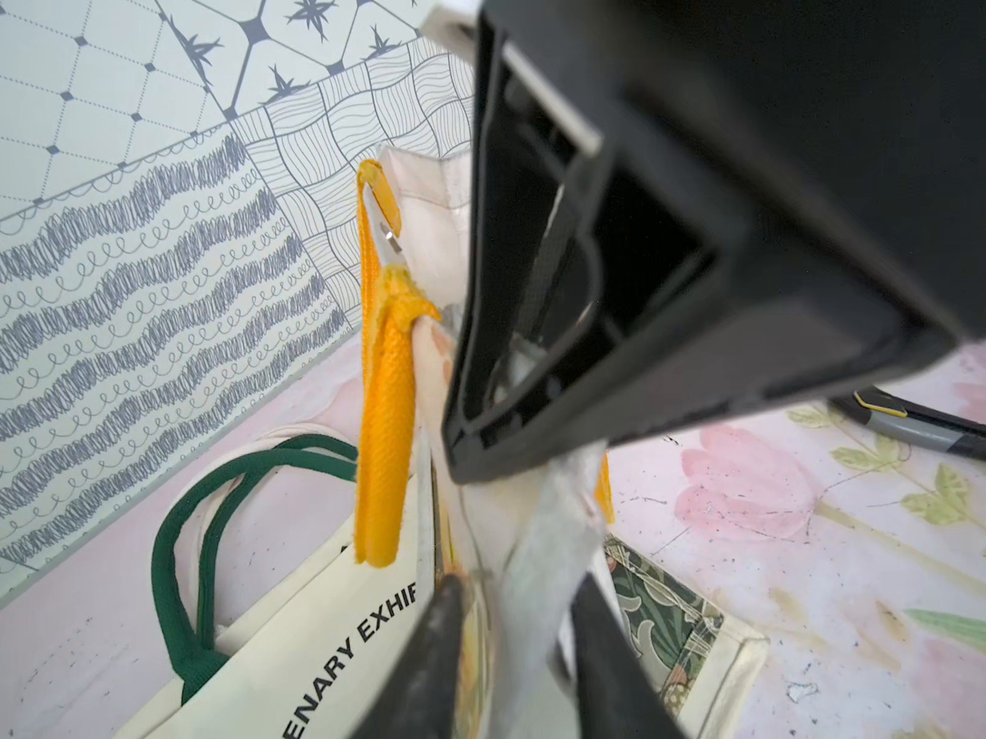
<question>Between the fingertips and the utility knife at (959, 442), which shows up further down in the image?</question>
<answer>the fingertips</answer>
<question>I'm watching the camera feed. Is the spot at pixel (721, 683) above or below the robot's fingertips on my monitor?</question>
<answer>below</answer>
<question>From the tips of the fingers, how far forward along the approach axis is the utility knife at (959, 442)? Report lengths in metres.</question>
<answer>0.191 metres</answer>
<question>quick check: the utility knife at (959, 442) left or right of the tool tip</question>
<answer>right</answer>
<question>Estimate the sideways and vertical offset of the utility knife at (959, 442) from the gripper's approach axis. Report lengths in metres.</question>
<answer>right: 0.334 metres, then down: 0.106 metres</answer>
